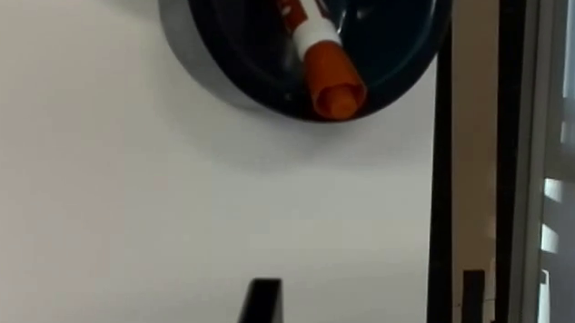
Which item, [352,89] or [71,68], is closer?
[352,89]

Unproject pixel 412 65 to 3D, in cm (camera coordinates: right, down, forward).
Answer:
(5.1, -3.8, 27.1)

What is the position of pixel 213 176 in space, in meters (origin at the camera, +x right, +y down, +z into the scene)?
(-0.035, 0.008, 0.324)

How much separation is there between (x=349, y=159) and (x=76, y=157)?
0.132 m

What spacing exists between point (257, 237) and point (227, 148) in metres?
0.047

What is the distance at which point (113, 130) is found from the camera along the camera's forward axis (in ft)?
1.009

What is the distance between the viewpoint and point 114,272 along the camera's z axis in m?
0.313

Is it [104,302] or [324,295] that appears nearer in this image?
[104,302]

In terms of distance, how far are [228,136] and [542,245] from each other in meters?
1.070

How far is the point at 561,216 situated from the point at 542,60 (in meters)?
0.289

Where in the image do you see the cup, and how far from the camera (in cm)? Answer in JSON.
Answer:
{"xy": [441, 9], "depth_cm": 27.5}

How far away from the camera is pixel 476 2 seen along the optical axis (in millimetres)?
1169

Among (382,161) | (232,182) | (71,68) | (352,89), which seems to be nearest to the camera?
(352,89)

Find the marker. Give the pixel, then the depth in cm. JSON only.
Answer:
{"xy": [302, 9], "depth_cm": 25.7}

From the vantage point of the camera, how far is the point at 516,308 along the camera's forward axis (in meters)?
1.275

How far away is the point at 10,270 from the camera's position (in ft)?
0.979

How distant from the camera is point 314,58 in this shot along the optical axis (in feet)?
0.795

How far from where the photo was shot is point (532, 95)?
1.230 meters

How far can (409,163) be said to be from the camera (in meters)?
0.359
